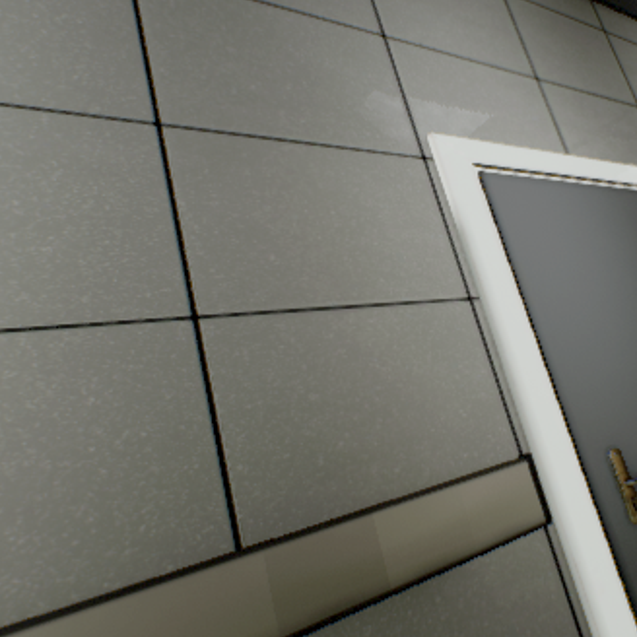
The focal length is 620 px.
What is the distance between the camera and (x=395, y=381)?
1573 millimetres

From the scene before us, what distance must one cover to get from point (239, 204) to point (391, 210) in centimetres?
46

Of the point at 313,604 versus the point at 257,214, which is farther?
the point at 257,214

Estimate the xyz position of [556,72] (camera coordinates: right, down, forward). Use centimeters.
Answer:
(107, -111, 258)

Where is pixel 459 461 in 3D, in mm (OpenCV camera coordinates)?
(368, 361, 1572)

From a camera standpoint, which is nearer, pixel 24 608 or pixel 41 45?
pixel 24 608

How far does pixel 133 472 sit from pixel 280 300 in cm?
49

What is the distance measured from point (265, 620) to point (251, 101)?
48.4 inches

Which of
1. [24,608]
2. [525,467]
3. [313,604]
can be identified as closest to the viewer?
[24,608]

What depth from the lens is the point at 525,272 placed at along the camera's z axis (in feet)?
6.37

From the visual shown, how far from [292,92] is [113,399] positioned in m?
0.99

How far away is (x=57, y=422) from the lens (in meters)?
1.22

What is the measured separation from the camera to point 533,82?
244cm

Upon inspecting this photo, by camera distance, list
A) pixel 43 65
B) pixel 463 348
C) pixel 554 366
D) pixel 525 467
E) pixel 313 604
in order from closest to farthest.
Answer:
pixel 313 604 → pixel 43 65 → pixel 525 467 → pixel 463 348 → pixel 554 366

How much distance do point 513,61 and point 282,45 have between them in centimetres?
113

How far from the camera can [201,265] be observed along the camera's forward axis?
4.76 ft

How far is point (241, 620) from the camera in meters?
1.18

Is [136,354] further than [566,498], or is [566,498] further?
[566,498]

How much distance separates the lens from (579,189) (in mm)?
2287

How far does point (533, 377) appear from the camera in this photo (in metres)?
1.77

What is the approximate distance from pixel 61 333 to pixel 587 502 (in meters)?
1.39

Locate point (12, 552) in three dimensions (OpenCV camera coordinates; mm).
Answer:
(-465, 364, 1125)

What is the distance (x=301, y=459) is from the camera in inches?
54.7
